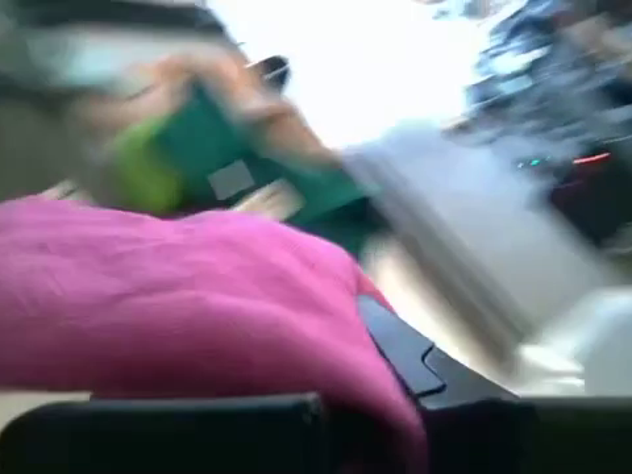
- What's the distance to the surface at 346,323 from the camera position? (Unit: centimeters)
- around 8.0 centimeters
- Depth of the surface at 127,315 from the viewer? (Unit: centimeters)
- around 6.7 centimeters
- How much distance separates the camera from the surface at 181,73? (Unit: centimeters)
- around 56.2 centimeters
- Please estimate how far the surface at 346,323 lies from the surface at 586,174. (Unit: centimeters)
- around 302.7 centimeters
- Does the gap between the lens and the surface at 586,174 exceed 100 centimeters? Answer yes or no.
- yes
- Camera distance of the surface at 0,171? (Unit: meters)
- around 0.293 meters
